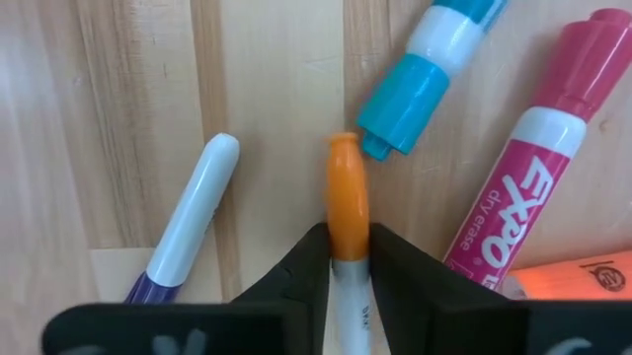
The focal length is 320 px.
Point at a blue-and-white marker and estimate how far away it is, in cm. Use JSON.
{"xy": [457, 21], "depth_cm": 6.7}
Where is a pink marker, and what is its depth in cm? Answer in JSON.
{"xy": [591, 59], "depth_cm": 7.3}
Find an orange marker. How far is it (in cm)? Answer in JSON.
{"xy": [348, 201], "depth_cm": 9.0}
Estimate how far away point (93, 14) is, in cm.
7.8
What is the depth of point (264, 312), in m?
0.035
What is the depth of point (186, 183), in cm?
9.1
